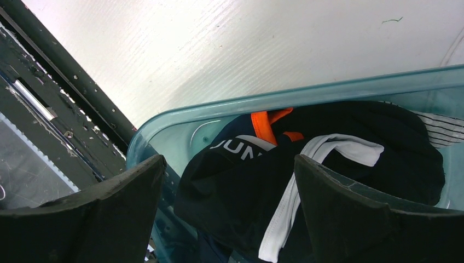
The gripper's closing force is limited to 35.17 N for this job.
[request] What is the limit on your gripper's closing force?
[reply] The closing force is limited to 35.17 N.
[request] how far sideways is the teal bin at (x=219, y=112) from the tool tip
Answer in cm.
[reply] 0.9 to the left
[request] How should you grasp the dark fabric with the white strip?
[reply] Pinch a raised fold of the fabric firmly and lift it slowly, since it is soft and could snag on other items.
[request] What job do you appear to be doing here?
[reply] You seem to be picking up or placing fabric items in a bin.
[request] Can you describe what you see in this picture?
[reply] Two dark gripper fingers reach over a translucent teal bin holding dark fabric with white and orange parts, next to a pale wood-grain surface.
